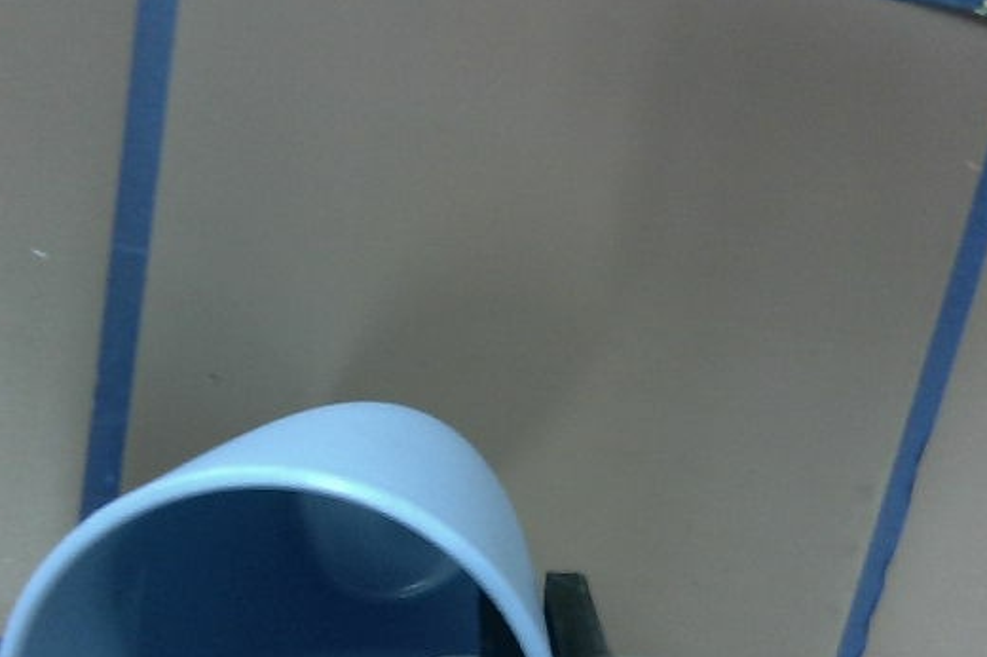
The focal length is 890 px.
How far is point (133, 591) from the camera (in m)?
0.155
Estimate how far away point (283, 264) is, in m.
0.242
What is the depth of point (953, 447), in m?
0.281
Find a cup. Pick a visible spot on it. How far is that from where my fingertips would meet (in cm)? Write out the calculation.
Where the fingertips would meet: pixel (534, 631), depth ≈ 15.9 cm
Cup: pixel (317, 555), depth ≈ 22.8 cm
Ahead = object depth - fingertip depth = 22.8 - 15.9 = 6.9 cm
Right of the fingertips ≈ -5.1 cm
Down from the fingertips ≈ -0.3 cm
Total distance = sqrt(ahead^2 + right^2 + down^2) = sqrt(6.9^2 + (-5.1)^2 + (-0.3)^2) = 8.6 cm
